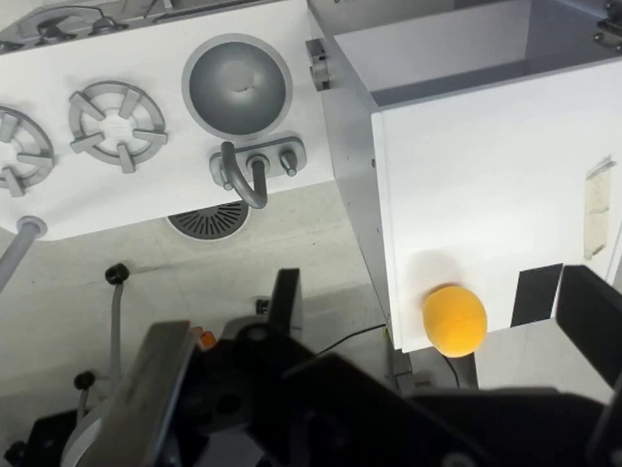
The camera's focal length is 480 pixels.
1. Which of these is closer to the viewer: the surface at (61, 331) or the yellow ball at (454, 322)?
the yellow ball at (454, 322)
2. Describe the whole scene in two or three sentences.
The view shows a white toy-like kitchen unit with grey stove burners, a round grey sink and a grey faucet. To the right is a white box-like surface with a rounded yellow-orange object near its edge, along with a black patch and a beige strip. Dark gripper parts fill much of the bottom of the view, and a pale floor with some cables is visible behind them.
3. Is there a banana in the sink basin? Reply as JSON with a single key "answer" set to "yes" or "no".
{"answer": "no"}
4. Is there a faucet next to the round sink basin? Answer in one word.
Yes
